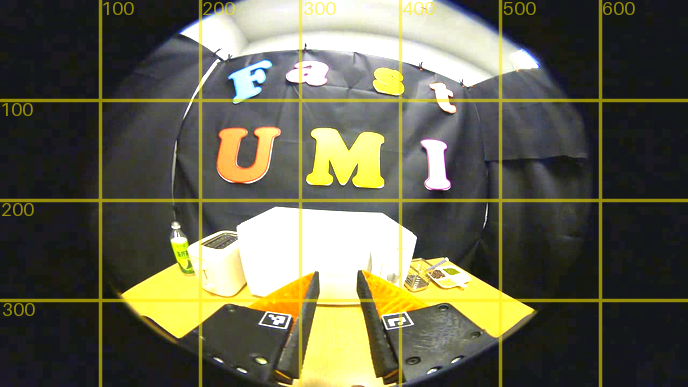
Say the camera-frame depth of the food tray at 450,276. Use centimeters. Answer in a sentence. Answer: Its depth is about 48 cm.
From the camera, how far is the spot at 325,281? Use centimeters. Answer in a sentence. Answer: It's about 34 cm away.
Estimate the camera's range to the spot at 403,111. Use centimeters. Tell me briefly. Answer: About 78 cm.
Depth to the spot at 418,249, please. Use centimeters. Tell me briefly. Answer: Maybe 79 cm.
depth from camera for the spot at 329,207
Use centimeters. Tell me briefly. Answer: 72 cm from the camera.
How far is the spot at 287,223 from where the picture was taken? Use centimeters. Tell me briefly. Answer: About 39 cm.
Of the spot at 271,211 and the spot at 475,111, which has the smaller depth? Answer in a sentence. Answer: The spot at 271,211 is in front.
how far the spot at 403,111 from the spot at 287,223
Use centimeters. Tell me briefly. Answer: Close to 84 cm.
